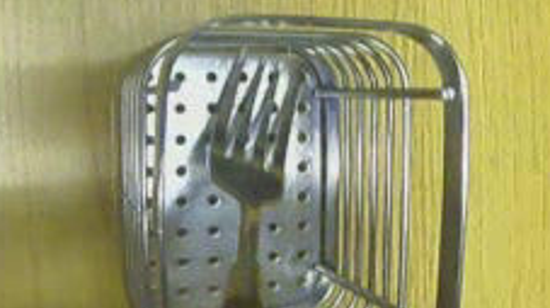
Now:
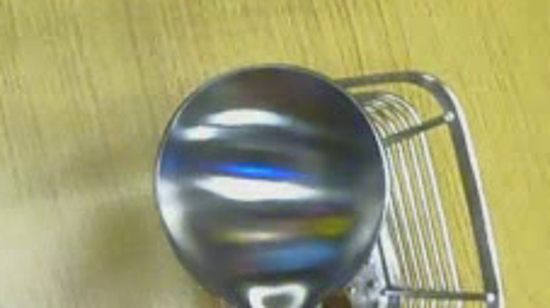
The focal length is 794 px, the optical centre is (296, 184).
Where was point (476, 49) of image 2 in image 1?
out of view
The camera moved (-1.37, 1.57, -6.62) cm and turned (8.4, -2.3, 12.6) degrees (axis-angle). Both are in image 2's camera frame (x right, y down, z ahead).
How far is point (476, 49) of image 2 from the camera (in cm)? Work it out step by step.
Match in image 1: out of view, so can't triangulate
Depth: about 38.1 cm
